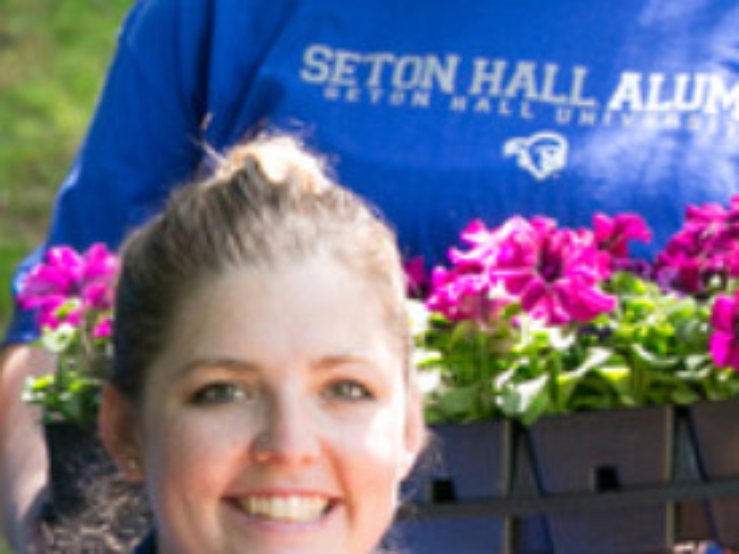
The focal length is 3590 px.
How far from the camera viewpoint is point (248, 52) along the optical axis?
3.81 meters

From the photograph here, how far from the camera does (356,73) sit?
3725 mm

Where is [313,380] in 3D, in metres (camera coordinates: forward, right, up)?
(3.14, -0.05, -0.09)

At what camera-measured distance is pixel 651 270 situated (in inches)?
136

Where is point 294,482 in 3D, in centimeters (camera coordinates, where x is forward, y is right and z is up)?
(310, -6, -17)

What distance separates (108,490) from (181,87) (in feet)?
1.71

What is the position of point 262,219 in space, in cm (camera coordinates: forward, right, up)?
(318, -9, 5)

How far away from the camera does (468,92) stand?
3.68 m

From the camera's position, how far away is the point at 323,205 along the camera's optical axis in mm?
3224

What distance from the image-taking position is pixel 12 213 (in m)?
8.99

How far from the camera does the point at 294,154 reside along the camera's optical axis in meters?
3.29

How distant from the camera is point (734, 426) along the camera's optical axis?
3421mm

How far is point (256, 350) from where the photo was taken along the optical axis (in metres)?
3.15

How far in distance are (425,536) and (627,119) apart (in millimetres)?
478

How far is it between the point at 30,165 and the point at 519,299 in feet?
19.4
